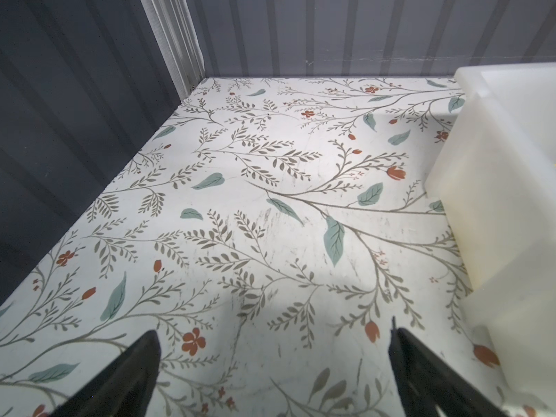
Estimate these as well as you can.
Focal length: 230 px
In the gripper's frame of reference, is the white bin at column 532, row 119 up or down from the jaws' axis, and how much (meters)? 0.068 m up.
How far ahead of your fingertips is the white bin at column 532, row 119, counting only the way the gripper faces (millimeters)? About 102 mm.
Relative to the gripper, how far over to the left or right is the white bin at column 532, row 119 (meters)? 0.176 m right.
